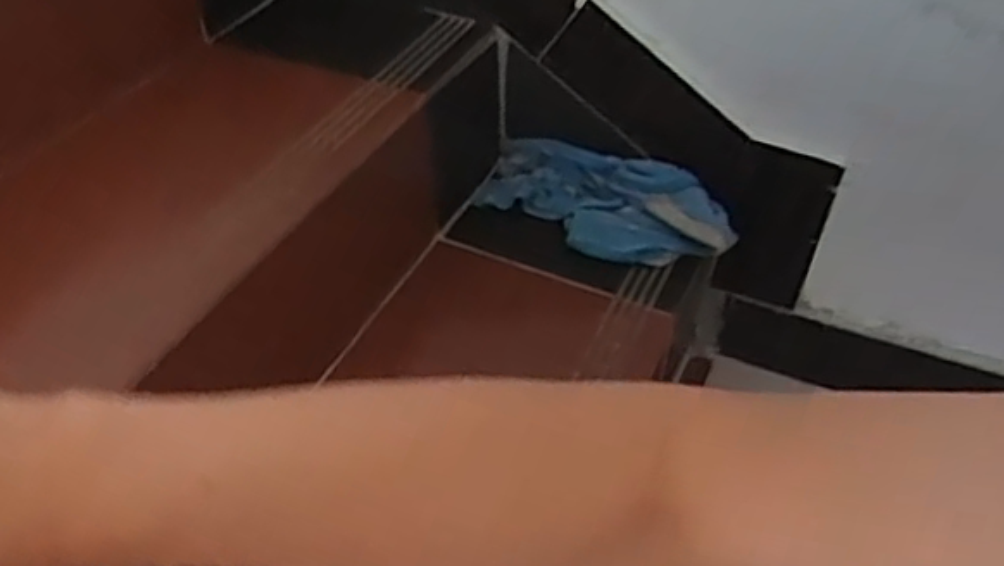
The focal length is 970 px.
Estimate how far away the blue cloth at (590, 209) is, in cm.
114.6
